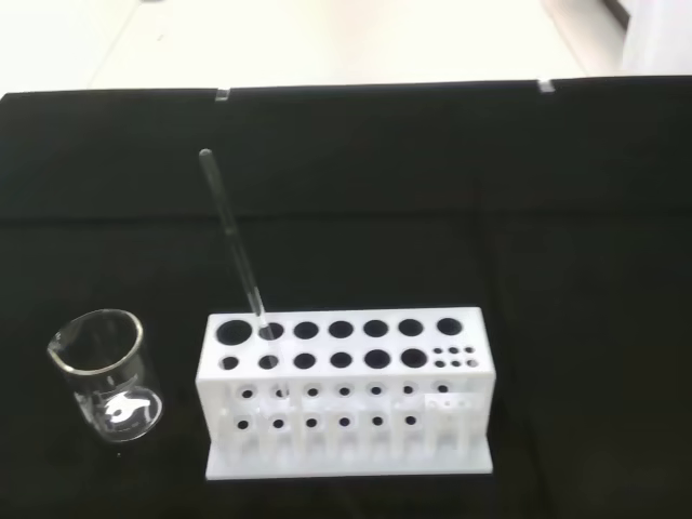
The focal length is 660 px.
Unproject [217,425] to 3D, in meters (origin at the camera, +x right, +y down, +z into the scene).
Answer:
(-0.106, 0.134, 0.536)

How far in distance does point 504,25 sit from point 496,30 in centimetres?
5.6

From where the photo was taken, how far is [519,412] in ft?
1.872

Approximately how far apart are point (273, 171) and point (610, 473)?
53.7 cm

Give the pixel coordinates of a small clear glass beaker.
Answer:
(104, 375)

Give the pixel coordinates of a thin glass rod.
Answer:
(231, 236)

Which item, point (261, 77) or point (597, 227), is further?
point (261, 77)

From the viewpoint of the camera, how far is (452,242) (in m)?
0.743

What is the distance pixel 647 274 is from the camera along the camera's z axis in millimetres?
694

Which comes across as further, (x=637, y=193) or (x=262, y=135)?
(x=262, y=135)

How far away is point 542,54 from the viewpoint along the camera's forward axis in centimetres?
228.8

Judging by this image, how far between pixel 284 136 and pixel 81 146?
0.282m

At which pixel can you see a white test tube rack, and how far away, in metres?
(346, 390), 0.519 metres

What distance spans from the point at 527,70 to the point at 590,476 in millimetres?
1901

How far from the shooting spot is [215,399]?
1.683 ft

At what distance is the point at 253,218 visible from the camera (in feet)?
2.587

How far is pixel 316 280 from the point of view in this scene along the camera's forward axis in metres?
0.704

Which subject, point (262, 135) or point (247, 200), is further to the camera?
point (262, 135)

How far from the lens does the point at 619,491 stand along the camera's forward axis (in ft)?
1.686

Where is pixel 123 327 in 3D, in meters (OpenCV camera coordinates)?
(-0.184, 0.055, 0.545)
